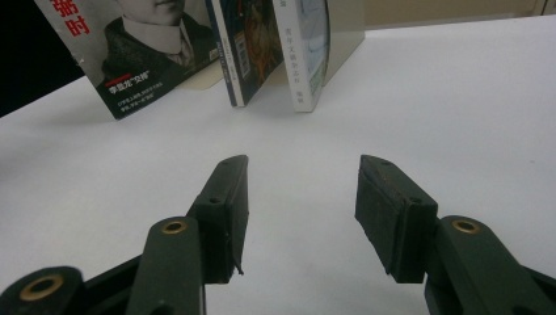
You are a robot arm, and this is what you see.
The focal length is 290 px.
| distance camera to the point at (527, 188) (inches) | 5.8 |
| nearer to lens (the point at (512, 217) / the point at (269, 21)) | point at (512, 217) |
| the point at (332, 34) depth from viewpoint (inches) | 10.9 |
| the point at (74, 105) depth value (inches) | 16.1 |
| greater camera distance (the point at (349, 118), the point at (403, 15)) | point at (403, 15) |
| est. distance the point at (269, 21) to the point at (512, 217) (inches) | 11.1 |
